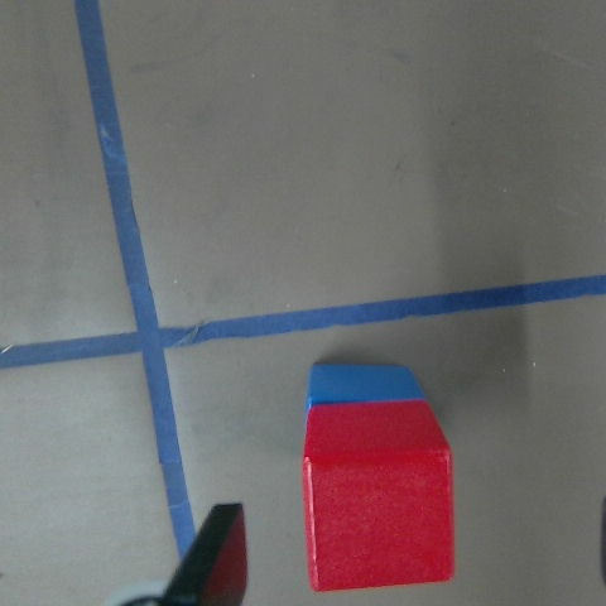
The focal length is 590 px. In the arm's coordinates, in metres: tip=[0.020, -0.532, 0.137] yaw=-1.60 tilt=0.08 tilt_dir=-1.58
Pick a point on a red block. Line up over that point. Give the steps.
Red block: pixel (378, 460)
Going straight down, the gripper lands at: (404, 466)
Error right in the picture ≈ -0.009 m
Error up in the picture ≈ 0.002 m
Picture right, in the arm's axes = (cos(yaw), sin(yaw)) = (cos(-1.60), sin(-1.60)) = (-0.029, -1.000)
Picture up, in the arm's axes = (-sin(yaw), cos(yaw)) = (1.000, -0.029)
Move = error right * picture right + error up * picture up = -0.009 * (-0.029, -1.000) + 0.002 * (1.000, -0.029) = (0.002, 0.009) m
New position = tip + move = (0.020, -0.532) + (0.002, 0.009) = (0.022, -0.523) m
Length of the move = sqrt(0.002^2 + 0.009^2) = 0.009 m
Already lined up (within 0.02 m)? 0.009 < 0.02, so yes
